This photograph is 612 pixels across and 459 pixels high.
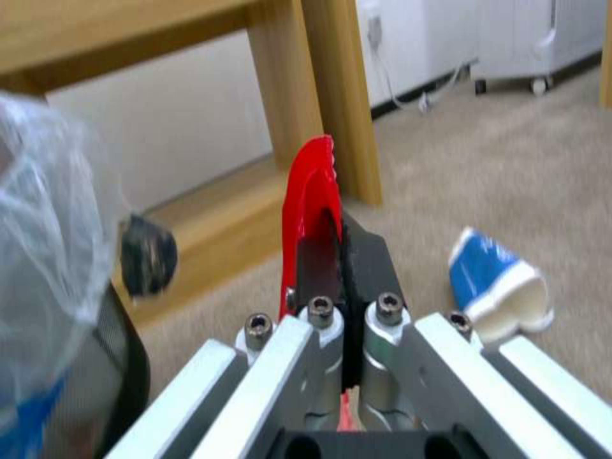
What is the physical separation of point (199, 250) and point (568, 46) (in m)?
1.31

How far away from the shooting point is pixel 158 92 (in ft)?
3.58

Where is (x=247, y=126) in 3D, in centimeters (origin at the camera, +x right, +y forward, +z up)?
(-23.5, 124.4, 31.2)

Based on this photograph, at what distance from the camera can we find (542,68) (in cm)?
106.2

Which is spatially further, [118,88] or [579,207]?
[118,88]

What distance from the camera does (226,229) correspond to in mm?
666

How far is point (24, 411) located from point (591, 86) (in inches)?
61.92

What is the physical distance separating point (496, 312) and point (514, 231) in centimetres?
28.0

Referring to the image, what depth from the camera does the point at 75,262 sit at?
0.802 ft

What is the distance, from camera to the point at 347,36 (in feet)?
2.19

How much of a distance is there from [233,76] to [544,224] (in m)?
1.04

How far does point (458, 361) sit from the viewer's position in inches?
2.70

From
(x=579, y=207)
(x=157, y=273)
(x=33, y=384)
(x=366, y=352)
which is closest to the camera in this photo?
(x=366, y=352)

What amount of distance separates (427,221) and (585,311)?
0.32 m

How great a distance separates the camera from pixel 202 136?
118.2cm

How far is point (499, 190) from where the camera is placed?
0.71 meters

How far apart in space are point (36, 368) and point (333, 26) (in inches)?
26.41

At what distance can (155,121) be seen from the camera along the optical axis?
1.11 meters

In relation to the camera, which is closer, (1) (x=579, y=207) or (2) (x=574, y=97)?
(1) (x=579, y=207)

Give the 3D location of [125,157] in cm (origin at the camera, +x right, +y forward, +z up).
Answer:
(-64.2, 109.3, 19.2)

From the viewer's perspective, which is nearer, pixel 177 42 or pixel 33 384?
pixel 33 384

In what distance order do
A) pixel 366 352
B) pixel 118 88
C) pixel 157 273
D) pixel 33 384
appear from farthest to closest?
pixel 118 88
pixel 157 273
pixel 33 384
pixel 366 352

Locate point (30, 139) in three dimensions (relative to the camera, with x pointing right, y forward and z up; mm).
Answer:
(-220, 245, 54)
